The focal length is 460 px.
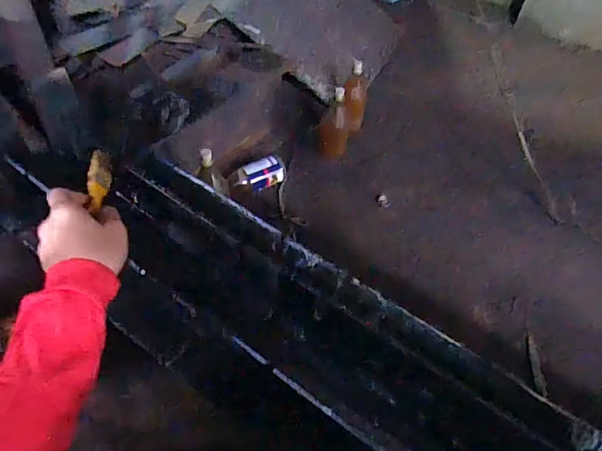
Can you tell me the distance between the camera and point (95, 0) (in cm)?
113.3

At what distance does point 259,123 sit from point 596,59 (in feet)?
4.394

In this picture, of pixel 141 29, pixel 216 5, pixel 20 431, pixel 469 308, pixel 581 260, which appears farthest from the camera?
pixel 216 5

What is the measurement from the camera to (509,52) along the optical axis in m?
1.866

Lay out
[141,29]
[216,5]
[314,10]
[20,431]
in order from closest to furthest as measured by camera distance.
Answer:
[20,431]
[141,29]
[216,5]
[314,10]

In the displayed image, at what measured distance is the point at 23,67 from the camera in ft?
2.951

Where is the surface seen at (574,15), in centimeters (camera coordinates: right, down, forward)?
(99.3, -76.3, 167.4)

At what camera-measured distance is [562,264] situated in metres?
0.996

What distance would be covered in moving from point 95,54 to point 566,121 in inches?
52.84

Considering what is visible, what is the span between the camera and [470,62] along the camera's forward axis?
1.541 m

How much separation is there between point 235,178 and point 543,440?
0.748m

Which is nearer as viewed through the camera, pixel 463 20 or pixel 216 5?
pixel 216 5

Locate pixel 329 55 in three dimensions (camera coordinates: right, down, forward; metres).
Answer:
(0.081, -0.486, 1.311)

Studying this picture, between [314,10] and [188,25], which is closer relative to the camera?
[188,25]

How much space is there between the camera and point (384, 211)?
1.046m

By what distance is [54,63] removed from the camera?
3.296 feet

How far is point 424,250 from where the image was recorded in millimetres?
967

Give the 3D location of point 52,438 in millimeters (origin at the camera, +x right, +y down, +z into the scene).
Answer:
(-175, 150, 325)

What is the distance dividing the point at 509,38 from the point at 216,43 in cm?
129.0

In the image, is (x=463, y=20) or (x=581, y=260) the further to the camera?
(x=463, y=20)

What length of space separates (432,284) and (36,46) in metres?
0.920

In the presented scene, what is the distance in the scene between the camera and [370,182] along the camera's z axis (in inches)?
42.50

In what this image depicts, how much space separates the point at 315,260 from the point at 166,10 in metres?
0.848
